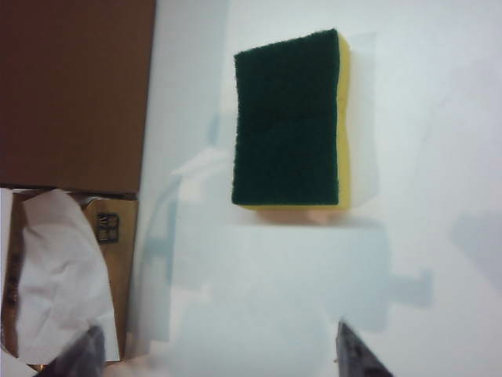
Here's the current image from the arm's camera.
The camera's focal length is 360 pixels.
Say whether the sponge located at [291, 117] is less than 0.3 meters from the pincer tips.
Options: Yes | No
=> Yes
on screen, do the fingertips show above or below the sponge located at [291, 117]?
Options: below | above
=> below
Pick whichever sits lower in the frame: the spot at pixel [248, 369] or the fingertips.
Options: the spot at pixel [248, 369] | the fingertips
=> the spot at pixel [248, 369]
